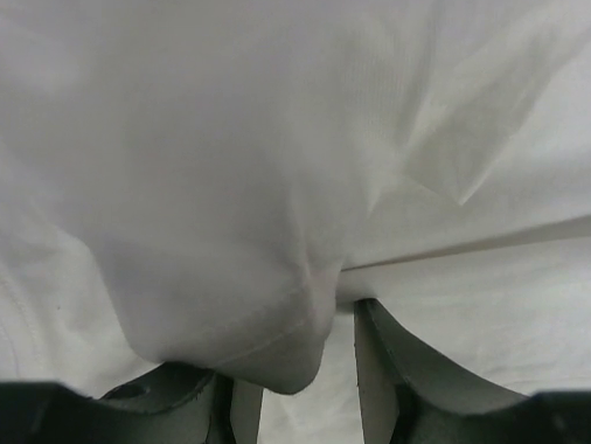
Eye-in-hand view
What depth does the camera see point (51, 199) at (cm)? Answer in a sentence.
Point (51, 199) sits 14.0 centimetres from the camera.

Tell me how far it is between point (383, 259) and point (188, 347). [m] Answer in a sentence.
The real-world distance between point (383, 259) and point (188, 347) is approximately 0.073 metres.

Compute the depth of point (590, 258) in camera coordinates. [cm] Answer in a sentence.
The distance between the lens and point (590, 258) is 15.0 centimetres.

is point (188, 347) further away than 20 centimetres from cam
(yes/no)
no

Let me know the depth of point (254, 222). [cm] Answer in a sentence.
Relative to the camera, point (254, 222) sits at a depth of 14.2 centimetres.

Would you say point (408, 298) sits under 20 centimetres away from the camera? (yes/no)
yes

